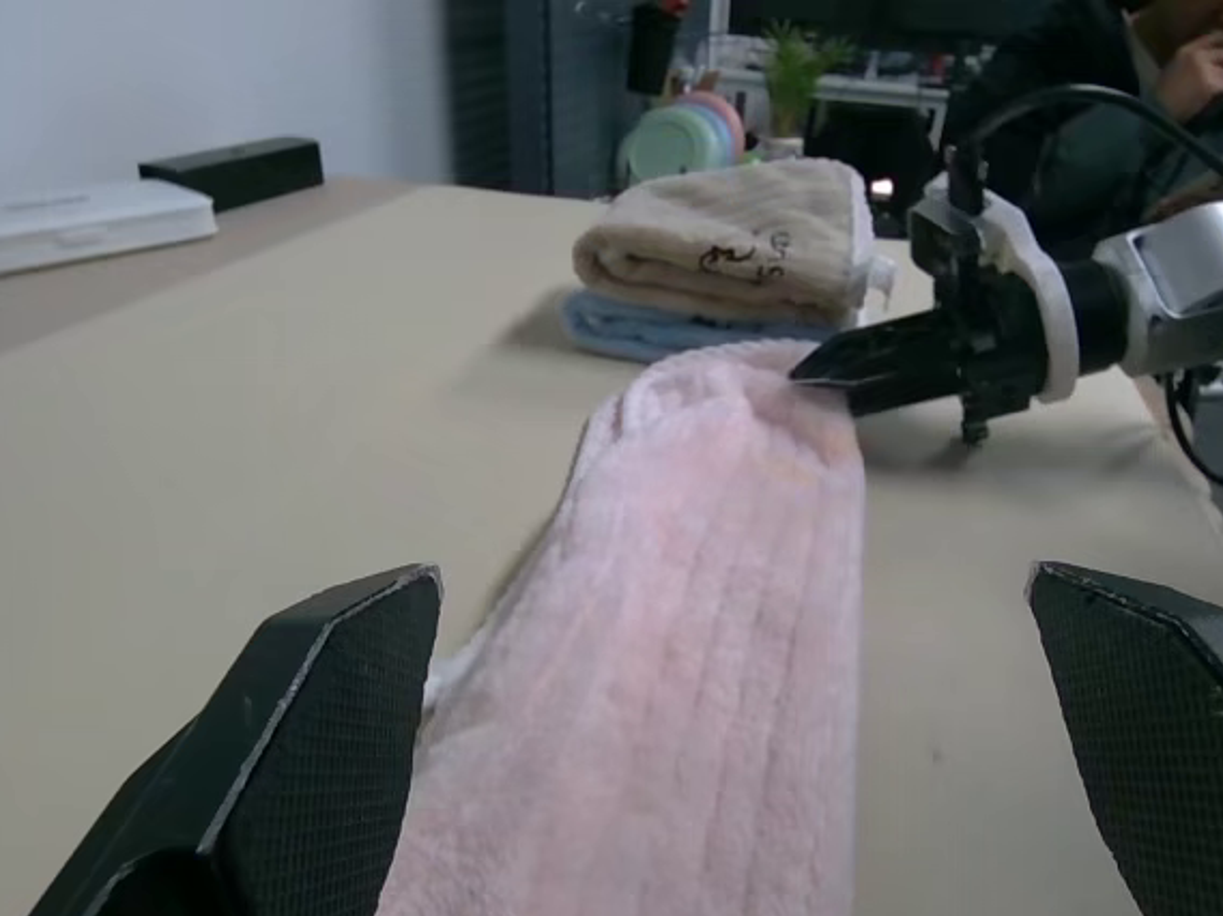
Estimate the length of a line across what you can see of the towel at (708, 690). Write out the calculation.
True size ~ 11.6 cm
Edge pixels: (444, 683), (857, 695)
Size in the image = sqrt((857 - 444)**2 + (695 - 683)**2) = 413 px
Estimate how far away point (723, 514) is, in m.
0.320
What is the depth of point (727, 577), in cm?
28.7
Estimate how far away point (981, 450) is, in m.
0.395
